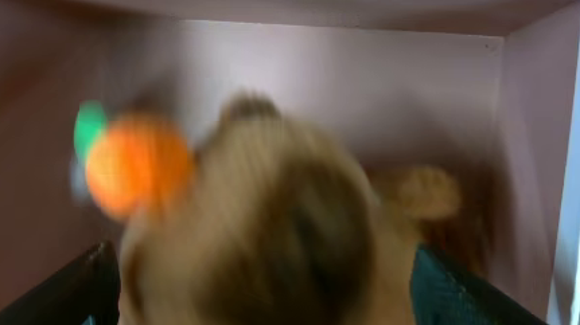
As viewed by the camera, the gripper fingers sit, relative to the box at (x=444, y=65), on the left.
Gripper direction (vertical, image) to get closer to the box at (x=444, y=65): up.
